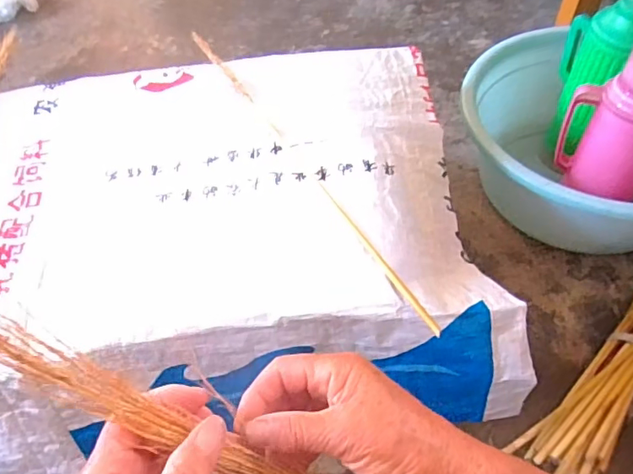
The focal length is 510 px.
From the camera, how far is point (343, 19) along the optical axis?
52.91 inches

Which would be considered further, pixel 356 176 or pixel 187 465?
pixel 356 176

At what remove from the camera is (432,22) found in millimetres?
1310

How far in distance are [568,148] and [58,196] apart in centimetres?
76.9

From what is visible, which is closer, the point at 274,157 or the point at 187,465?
the point at 187,465

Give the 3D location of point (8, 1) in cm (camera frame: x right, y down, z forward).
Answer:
(-83.5, -63.9, 138.6)

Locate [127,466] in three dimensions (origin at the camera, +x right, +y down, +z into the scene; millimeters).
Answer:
(-93, 114, 253)

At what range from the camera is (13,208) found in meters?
0.64

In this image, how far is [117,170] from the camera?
664mm

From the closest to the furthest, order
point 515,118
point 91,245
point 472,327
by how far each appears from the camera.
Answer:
point 472,327, point 91,245, point 515,118

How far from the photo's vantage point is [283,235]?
589 mm

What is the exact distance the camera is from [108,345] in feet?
1.74

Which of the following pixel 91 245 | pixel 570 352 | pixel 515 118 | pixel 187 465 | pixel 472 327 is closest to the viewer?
pixel 187 465

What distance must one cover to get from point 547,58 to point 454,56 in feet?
1.03

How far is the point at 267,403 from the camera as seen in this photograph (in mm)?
289

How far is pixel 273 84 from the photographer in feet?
2.40

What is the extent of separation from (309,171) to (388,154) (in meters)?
0.11

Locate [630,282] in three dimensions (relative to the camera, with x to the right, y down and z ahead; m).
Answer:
(0.513, 0.074, 0.837)

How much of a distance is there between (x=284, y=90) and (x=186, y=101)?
14.0cm

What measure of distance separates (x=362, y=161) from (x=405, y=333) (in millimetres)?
225

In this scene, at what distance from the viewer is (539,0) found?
4.355 feet

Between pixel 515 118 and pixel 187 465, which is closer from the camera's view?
pixel 187 465

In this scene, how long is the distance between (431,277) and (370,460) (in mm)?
352
